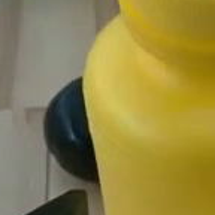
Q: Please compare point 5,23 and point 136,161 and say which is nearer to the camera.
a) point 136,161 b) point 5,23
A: a)
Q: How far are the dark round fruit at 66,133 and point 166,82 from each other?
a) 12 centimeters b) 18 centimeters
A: a)
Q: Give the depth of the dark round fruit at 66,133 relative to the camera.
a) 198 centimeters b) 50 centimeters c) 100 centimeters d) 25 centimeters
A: d)
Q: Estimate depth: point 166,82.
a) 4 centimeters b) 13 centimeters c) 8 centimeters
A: b)
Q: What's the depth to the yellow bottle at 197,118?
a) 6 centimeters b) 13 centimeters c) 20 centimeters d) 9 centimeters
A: b)
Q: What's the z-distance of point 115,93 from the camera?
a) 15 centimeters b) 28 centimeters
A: a)
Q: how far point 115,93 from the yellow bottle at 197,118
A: 3 centimeters.
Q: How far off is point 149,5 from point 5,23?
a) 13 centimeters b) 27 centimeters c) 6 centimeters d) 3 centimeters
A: b)
